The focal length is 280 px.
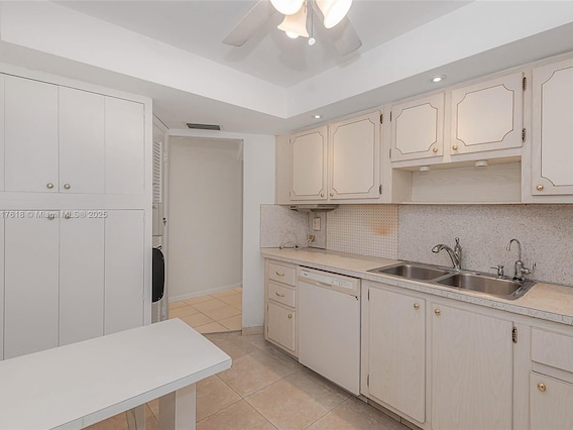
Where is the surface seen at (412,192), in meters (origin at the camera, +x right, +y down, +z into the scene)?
(1.09, -0.20, 2.38)

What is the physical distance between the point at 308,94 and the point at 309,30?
698 millimetres

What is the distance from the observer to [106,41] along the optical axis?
1809mm

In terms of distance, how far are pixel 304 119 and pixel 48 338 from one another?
2568 mm

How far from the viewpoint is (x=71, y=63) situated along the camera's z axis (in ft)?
5.73

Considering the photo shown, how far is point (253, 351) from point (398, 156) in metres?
2.29

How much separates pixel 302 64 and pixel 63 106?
5.51 ft

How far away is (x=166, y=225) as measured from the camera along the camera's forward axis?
10.5 ft

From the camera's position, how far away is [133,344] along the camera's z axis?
4.13ft

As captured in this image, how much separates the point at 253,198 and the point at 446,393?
2466 millimetres

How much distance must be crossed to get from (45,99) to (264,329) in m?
2.60

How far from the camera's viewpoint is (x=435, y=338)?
1629 millimetres

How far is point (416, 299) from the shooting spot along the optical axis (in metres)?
1.72

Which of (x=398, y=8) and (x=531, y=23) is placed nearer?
(x=531, y=23)

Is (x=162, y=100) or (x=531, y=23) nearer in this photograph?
(x=531, y=23)

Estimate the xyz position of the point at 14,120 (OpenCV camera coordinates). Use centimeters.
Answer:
(-163, -57, 179)

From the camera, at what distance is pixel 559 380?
1.22 metres

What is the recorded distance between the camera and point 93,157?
204 cm

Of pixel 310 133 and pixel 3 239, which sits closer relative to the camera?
pixel 3 239

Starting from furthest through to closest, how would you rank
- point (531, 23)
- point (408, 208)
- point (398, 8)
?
1. point (408, 208)
2. point (398, 8)
3. point (531, 23)

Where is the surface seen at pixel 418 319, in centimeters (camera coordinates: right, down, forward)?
(82, 65, 171)

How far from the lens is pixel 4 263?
178 cm

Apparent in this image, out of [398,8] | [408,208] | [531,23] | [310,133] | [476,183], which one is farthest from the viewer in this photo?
[310,133]
